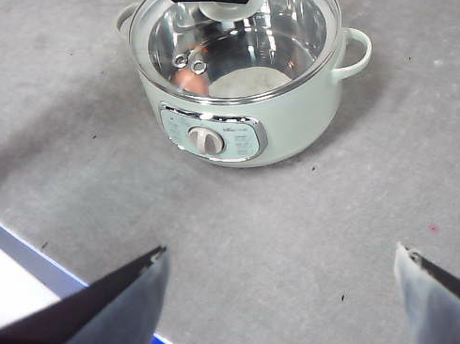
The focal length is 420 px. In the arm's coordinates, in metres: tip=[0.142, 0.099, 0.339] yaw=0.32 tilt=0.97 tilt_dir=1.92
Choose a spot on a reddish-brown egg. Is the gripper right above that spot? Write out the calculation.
Reddish-brown egg: at (192, 81)
Going straight down, the gripper lands: below the picture
Gap right in the picture: about -0.129 m
Gap up in the picture: about 0.342 m
Picture right, in the arm's axes = (cos(yaw), sin(yaw)) = (cos(0.32), sin(0.32)) = (0.949, 0.315)
Picture up, in the arm's axes = (-sin(yaw), cos(yaw)) = (-0.315, 0.949)
Move = gap right * picture right + gap up * picture up = -0.129 * (0.949, 0.315) + 0.342 * (-0.315, 0.949) = (-0.230, 0.284) m
Target = tip + move = (0.142, 0.099) + (-0.230, 0.284) = (-0.088, 0.383) m
Distance to move = sqrt((-0.230)^2 + 0.284^2) = 0.365 m
Lined up (within 0.02 m)? 0.365 >= 0.02, so no
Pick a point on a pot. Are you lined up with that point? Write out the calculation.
Pot: at (264, 129)
Going straight down, the gripper lands: below the picture
Gap right in the picture: about -0.035 m
Gap up in the picture: about 0.248 m
Picture right, in the arm's axes = (cos(yaw), sin(yaw)) = (cos(0.32), sin(0.32)) = (0.949, 0.315)
Picture up, in the arm's axes = (-sin(yaw), cos(yaw)) = (-0.315, 0.949)
Move = gap right * picture right + gap up * picture up = -0.035 * (0.949, 0.315) + 0.248 * (-0.315, 0.949) = (-0.111, 0.224) m
Target = tip + move = (0.142, 0.099) + (-0.111, 0.224) = (0.031, 0.323) m
Distance to move = sqrt((-0.111)^2 + 0.224^2) = 0.250 m
Lined up (within 0.02 m)? 0.250 >= 0.02, so no
